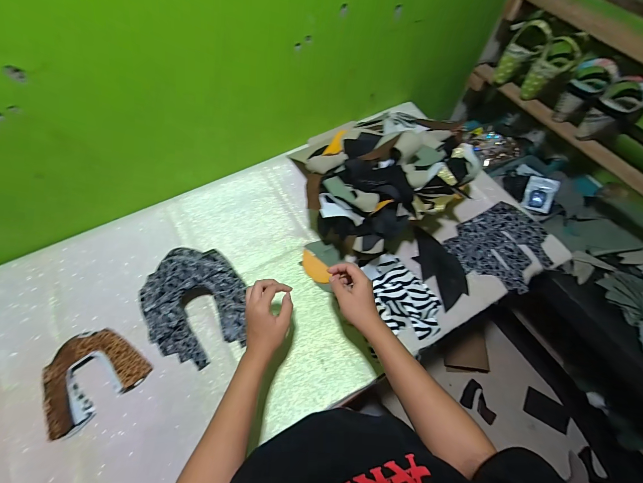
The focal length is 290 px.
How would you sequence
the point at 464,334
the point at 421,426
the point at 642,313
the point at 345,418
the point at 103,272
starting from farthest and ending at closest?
the point at 464,334
the point at 642,313
the point at 103,272
the point at 421,426
the point at 345,418

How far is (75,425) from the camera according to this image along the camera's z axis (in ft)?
1.604

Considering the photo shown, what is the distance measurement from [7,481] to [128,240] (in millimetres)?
429

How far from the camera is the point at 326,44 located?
0.654m

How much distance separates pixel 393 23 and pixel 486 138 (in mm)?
442

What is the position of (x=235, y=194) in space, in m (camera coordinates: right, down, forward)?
(-0.221, -0.120, 0.739)

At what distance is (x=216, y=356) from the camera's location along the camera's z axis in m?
0.559

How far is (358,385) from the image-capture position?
0.540 m

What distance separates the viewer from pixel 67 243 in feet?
2.134

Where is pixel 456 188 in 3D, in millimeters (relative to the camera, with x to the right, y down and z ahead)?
(291, -113, 620)

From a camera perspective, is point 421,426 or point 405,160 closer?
point 421,426

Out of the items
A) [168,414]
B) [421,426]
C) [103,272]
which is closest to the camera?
[421,426]

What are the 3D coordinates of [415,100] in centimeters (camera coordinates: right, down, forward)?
(28.5, -42.5, 87.2)

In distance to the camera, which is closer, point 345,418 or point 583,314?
point 345,418

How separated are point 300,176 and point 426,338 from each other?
0.494 metres

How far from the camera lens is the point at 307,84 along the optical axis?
2.292 feet

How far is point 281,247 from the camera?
68.0 cm

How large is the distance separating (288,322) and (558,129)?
2.697ft

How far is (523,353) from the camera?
50.87 inches

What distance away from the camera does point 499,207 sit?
71.7 cm

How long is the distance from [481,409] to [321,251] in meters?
1.055

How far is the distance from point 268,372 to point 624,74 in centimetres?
94.3

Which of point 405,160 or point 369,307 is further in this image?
point 405,160
